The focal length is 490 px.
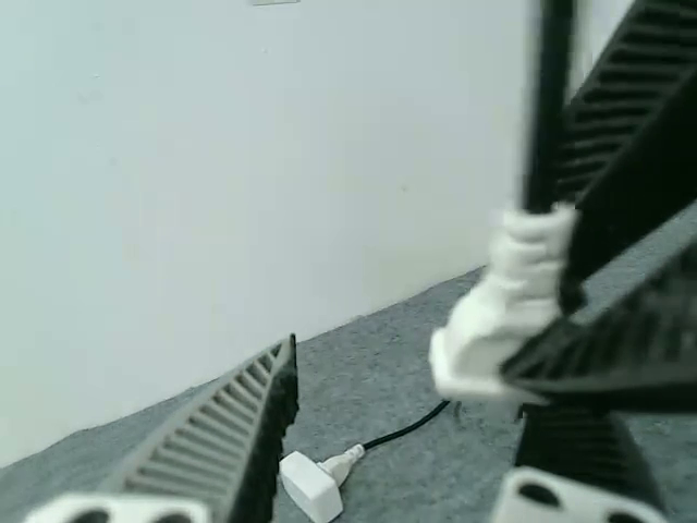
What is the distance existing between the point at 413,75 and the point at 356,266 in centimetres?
20.1

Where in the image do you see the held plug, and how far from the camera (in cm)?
(505, 309), 8.7 cm

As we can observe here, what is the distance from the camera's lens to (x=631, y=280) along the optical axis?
0.513m

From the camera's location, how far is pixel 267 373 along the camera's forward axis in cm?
10.5

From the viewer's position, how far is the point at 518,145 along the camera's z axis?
22.29 inches

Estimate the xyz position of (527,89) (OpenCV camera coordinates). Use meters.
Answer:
(0.201, -0.192, 0.548)

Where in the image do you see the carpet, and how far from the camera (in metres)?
(381, 485), 0.346 metres

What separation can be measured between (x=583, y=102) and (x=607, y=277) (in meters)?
0.503

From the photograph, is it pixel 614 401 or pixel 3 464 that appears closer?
pixel 614 401

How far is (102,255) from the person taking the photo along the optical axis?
1.392ft

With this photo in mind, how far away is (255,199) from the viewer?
18.27 inches

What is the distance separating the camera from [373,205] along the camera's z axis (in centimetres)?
51.6

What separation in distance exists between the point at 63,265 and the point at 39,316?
4.9 cm

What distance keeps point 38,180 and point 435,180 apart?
0.371 metres

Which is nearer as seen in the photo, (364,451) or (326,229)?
(364,451)

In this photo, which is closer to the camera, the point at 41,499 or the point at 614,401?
the point at 614,401

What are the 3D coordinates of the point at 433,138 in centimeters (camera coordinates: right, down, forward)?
(9.2, -13.1, 51.9)

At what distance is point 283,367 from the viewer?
0.107 m

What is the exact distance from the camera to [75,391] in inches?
17.65
